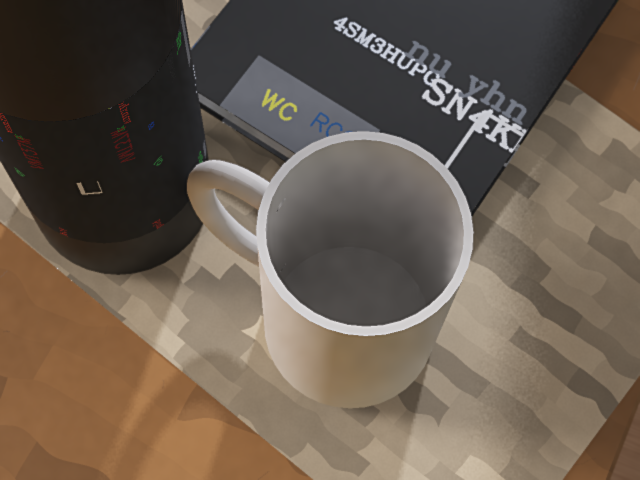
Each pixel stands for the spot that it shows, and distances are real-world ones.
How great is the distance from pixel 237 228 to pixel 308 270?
4.2 cm

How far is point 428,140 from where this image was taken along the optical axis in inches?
20.07

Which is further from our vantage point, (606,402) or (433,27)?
(433,27)

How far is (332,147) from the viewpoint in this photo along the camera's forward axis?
40.6cm

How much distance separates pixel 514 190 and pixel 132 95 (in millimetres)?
209

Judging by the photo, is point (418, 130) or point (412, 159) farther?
point (418, 130)

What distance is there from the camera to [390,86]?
51.8cm

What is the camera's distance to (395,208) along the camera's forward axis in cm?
45.4

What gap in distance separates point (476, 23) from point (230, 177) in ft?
0.55

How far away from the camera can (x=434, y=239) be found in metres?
0.45

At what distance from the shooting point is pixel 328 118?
1.681 feet

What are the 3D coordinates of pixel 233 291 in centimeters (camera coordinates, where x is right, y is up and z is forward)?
(-3.6, -2.1, 50.4)

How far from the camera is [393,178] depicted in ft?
1.41

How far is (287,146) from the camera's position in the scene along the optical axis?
1.666 feet

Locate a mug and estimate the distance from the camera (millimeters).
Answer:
(348, 259), 505 millimeters

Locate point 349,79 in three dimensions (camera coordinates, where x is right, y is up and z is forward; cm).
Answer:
(1.3, 6.8, 51.8)

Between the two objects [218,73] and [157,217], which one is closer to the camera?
[157,217]

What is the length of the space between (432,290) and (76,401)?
14.8 cm
